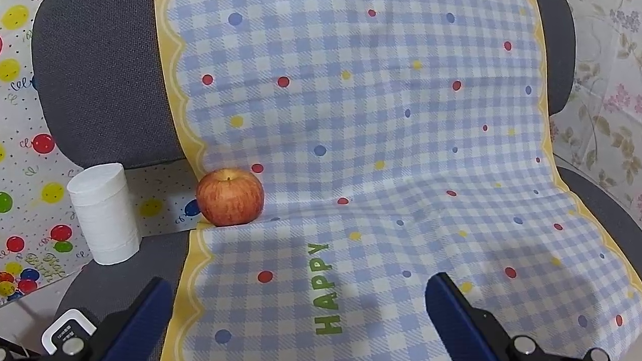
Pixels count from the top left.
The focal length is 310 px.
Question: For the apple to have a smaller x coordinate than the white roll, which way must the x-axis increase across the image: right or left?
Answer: left

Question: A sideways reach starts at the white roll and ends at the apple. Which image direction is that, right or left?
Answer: right

